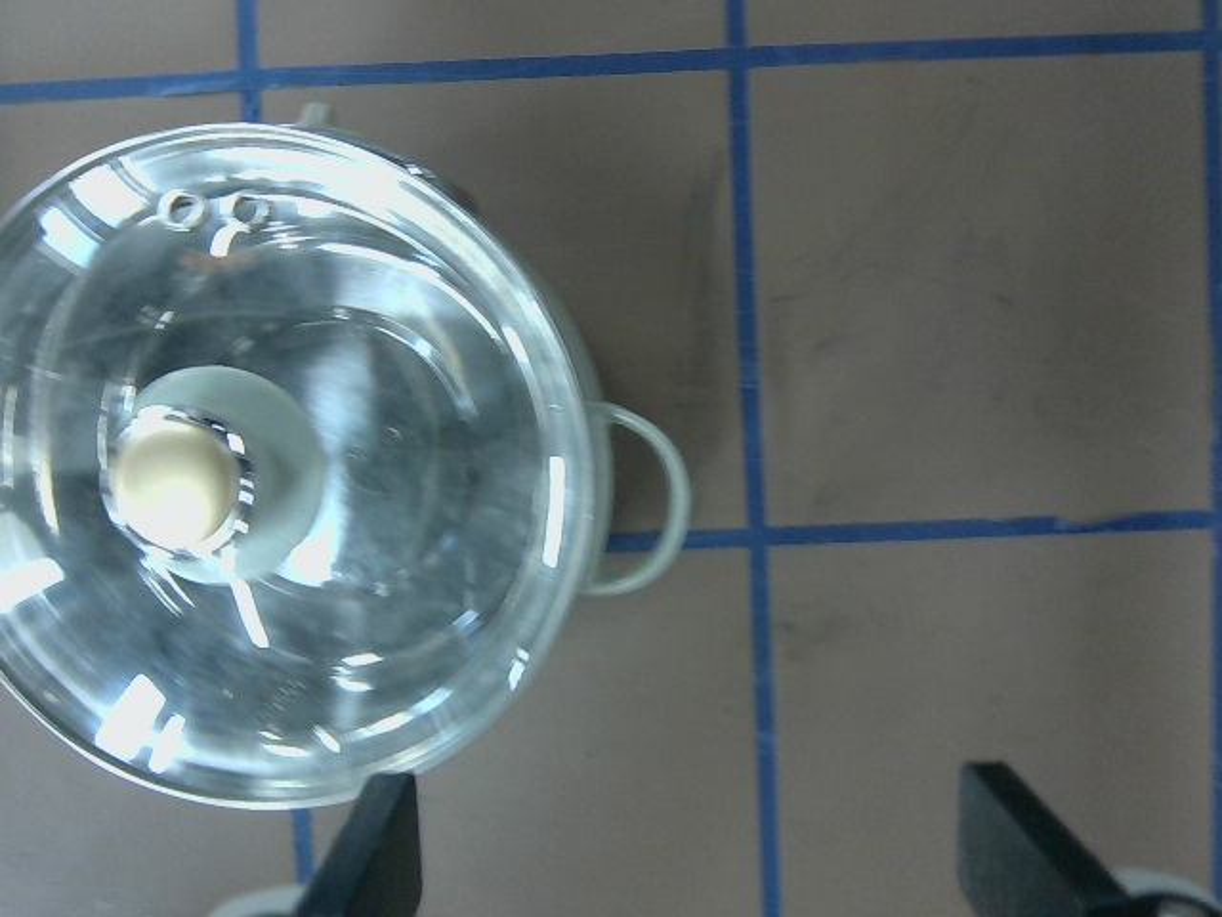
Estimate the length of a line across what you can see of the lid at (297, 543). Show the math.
Real size: about 24.8 cm
Edges: (297, 130), (297, 803)
Apparent size = 803 - 130 = 673 px
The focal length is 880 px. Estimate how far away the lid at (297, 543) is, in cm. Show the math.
Depth = focal length * real size / apparent size = 880 * 24.8 / 673 = 32.4 cm
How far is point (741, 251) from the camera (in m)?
0.452
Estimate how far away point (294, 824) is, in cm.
47.2
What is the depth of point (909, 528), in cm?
46.4
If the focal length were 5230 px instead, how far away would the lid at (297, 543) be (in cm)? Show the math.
Depth = focal length * real size / apparent size = 5230 * 24.8 / 673 = 192.7 cm
